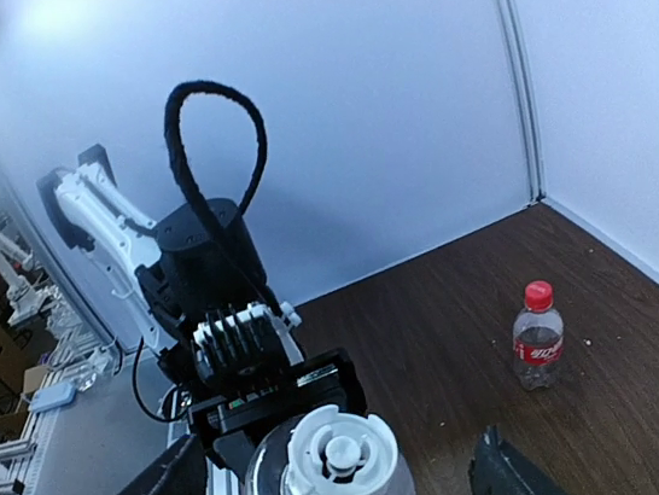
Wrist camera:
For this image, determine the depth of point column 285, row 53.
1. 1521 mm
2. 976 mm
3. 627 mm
3
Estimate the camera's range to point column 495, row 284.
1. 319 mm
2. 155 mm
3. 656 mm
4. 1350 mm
3
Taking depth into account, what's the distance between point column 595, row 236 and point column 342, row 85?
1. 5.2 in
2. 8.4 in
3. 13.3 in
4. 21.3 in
4
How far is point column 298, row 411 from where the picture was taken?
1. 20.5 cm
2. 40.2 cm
1
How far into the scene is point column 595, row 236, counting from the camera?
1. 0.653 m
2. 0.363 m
1
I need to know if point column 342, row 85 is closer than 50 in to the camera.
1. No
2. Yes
2
